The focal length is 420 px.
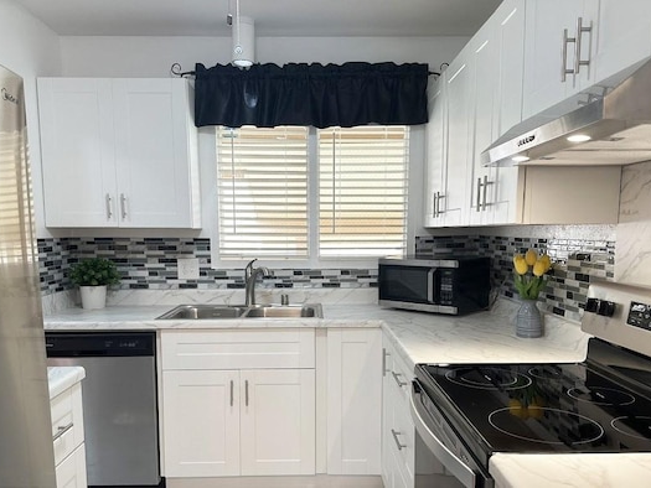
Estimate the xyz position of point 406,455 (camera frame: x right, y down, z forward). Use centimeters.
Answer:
(31, 81, 162)

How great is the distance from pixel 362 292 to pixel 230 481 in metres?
1.27

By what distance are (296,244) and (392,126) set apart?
3.08 feet

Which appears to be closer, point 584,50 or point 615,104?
point 615,104

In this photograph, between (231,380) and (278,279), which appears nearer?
(231,380)

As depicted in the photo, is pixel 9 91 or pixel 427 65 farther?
pixel 427 65

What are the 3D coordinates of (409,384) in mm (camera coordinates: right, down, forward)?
(315, 527, 1583)

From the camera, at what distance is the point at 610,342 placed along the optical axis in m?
1.39

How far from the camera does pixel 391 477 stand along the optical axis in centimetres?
190

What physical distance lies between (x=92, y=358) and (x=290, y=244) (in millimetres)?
1238

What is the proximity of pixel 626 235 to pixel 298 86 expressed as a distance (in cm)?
179

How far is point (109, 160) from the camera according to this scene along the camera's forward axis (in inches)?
91.6

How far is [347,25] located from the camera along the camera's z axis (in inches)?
94.3

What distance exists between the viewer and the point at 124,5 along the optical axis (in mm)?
2157

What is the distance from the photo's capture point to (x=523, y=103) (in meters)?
1.36

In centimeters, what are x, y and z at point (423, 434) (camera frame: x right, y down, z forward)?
(29, 56, 125)

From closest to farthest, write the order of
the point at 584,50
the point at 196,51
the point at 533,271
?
1. the point at 584,50
2. the point at 533,271
3. the point at 196,51

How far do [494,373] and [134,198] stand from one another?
78.8 inches

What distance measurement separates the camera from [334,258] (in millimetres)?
2667

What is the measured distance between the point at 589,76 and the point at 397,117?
1472mm

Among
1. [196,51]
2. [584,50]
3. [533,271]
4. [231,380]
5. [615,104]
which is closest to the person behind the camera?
[615,104]

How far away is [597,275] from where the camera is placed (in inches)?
62.5

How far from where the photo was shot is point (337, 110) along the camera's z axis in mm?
2468
